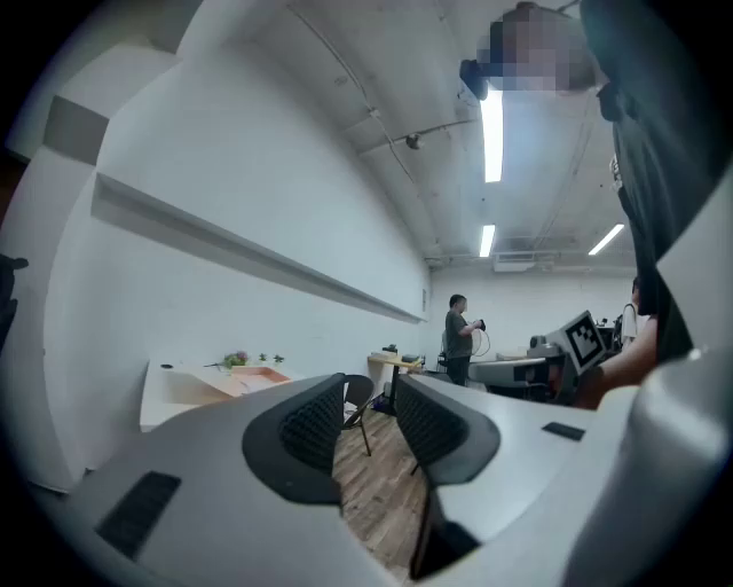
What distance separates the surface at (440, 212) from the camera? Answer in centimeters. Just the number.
301.8
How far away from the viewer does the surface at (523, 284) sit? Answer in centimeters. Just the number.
382.4
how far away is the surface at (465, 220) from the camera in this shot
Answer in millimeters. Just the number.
3114
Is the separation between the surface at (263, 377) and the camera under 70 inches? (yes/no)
yes
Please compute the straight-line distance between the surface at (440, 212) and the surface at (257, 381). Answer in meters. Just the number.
3.595
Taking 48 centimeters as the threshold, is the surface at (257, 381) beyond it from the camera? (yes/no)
yes
